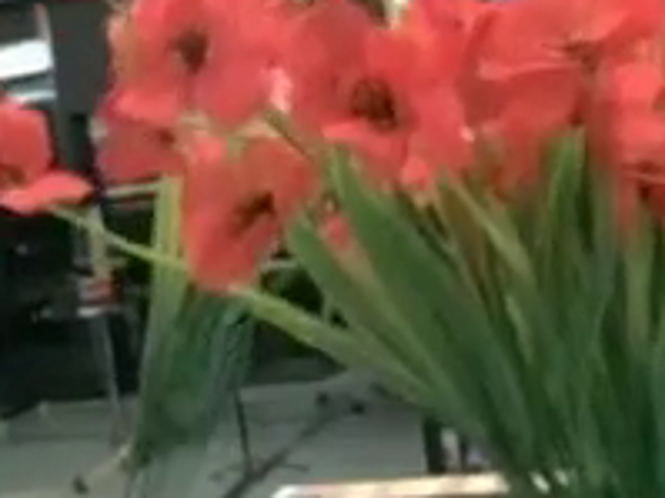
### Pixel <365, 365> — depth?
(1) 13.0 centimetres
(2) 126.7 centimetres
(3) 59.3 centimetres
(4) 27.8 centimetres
(4) 27.8 centimetres

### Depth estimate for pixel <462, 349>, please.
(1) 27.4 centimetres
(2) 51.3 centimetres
(1) 27.4 centimetres

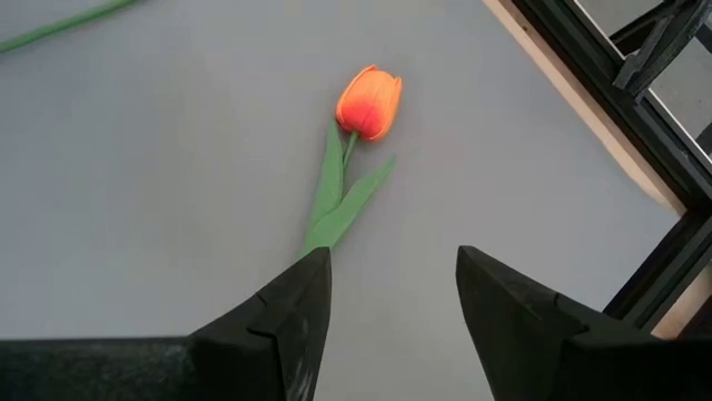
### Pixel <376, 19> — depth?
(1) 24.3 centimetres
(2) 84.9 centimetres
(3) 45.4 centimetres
(1) 24.3 centimetres

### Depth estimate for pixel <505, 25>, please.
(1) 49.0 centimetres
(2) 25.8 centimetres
(2) 25.8 centimetres

